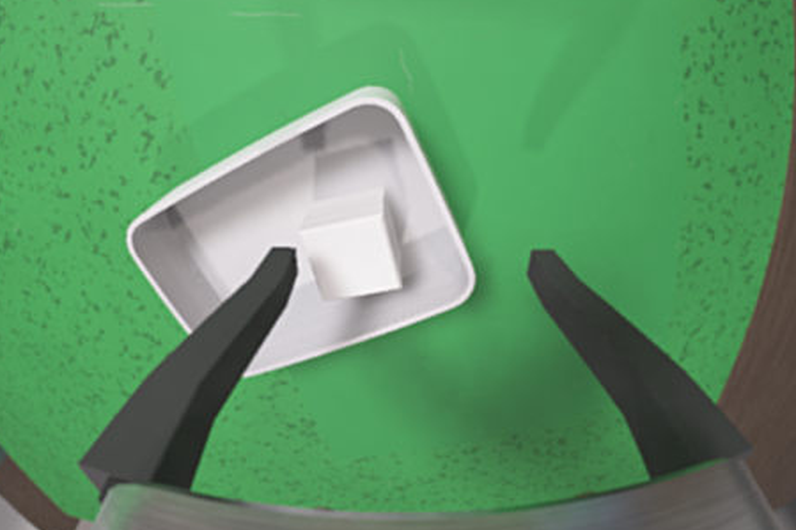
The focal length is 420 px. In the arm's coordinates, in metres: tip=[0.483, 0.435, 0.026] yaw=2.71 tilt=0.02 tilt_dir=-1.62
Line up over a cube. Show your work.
Cube: pixel (351, 245)
Spot straight below the gripper: (409, 209)
Error right in the image ≈ -0.022 m
Error up in the image ≈ -0.001 m
Image right, in the arm's axes = (cos(yaw), sin(yaw)) = (cos(2.71), sin(2.71)) = (-0.908, 0.418)
Image up, in the arm's axes = (-sin(yaw), cos(yaw)) = (-0.418, -0.908)
Move = error right · image right + error up · image up = -0.022 · (-0.908, 0.418) + (-0.001) · (-0.418, -0.908) = (0.020, -0.008) m
New position = tip + move = (0.483, 0.435) + (0.020, -0.008) = (0.503, 0.427) m
Distance to move = √(0.020² + (-0.008)²) = 0.022 m
Lined up to begin with (within 0.02 m)? 0.022 ≥ 0.02, so no
